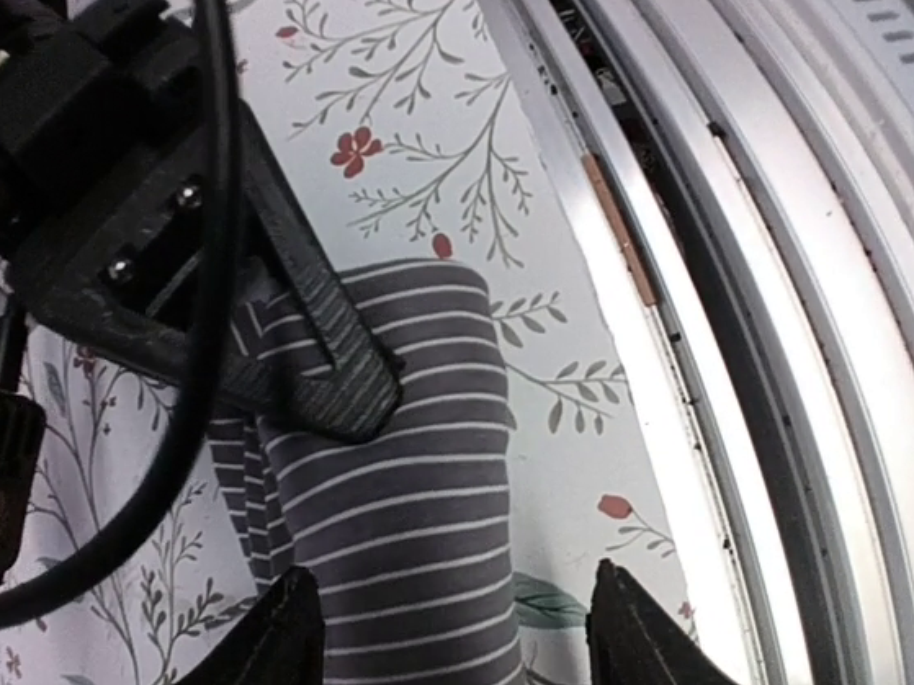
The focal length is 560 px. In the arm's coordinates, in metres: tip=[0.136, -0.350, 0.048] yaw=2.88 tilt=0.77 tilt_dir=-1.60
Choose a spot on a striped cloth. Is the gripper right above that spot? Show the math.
Striped cloth: pixel (396, 520)
Spot straight below the gripper: (465, 587)
Gap right in the image: about -0.013 m
Gap up in the image: about 0.014 m
Image right, in the arm's axes = (cos(yaw), sin(yaw)) = (cos(2.88), sin(2.88)) = (-0.966, 0.259)
Image up, in the arm's axes = (-sin(yaw), cos(yaw)) = (-0.259, -0.966)
Move = gap right * image right + gap up * image up = -0.013 * (-0.966, 0.259) + 0.014 * (-0.259, -0.966) = (0.009, -0.017) m
New position = tip + move = (0.136, -0.350) + (0.009, -0.017) = (0.145, -0.367) m
Distance to move = sqrt(0.009^2 + (-0.017)^2) = 0.019 m
Lined up (within 0.02 m)? 0.019 < 0.02, so yes
